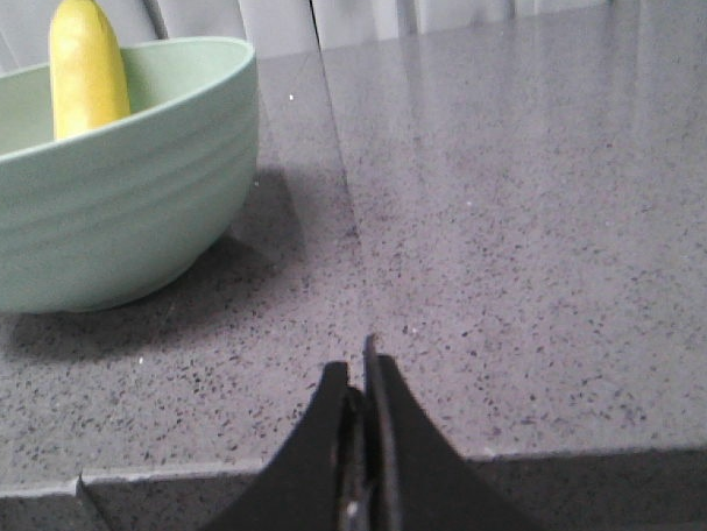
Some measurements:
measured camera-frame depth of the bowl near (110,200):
8.4 inches
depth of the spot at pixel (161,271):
10.2 inches
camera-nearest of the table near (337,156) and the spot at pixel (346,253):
the spot at pixel (346,253)
